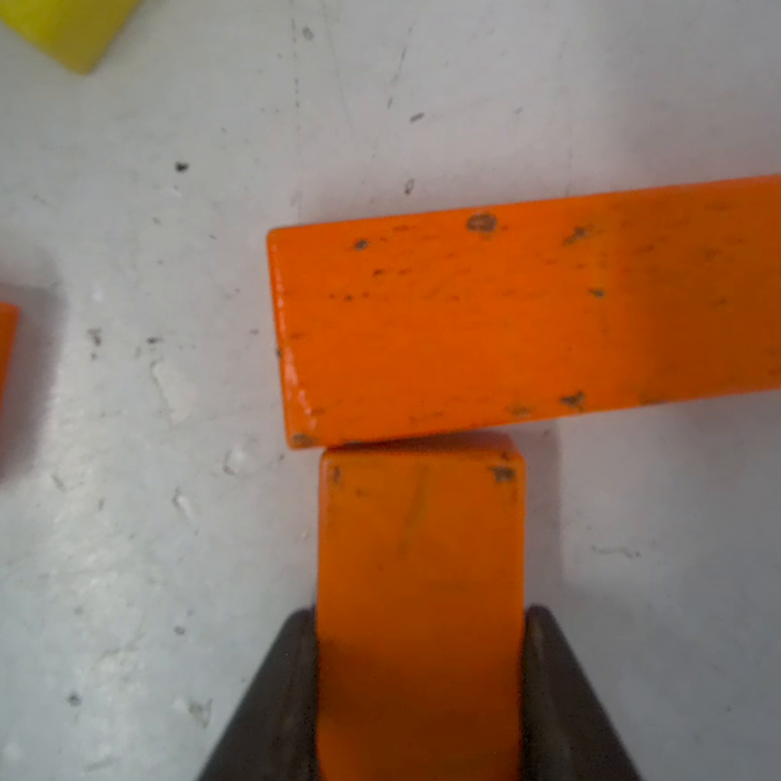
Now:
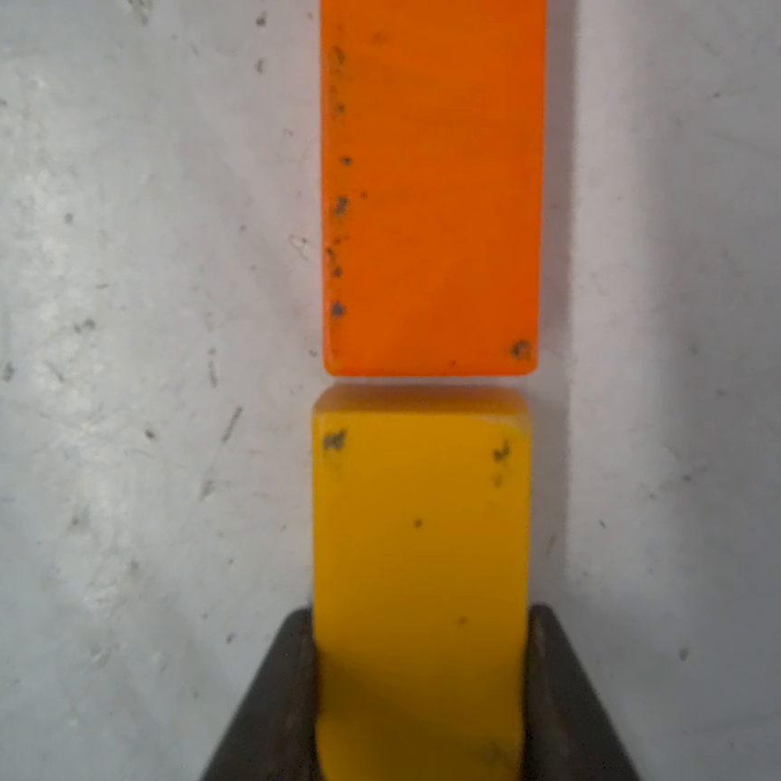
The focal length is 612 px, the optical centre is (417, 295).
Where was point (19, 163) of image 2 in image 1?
out of view
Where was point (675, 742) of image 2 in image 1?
out of view
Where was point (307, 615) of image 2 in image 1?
on the gripper
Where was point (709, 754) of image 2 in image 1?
out of view
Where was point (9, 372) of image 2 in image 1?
out of view
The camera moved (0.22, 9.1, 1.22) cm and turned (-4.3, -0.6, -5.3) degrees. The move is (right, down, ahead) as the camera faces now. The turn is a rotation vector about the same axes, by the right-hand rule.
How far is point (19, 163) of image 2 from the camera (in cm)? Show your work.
In image 1: out of view, so can't triangulate
Depth by eye ≈ 8.9 cm
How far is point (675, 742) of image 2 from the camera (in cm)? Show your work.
In image 1: out of view, so can't triangulate
Depth by eye ≈ 10.2 cm
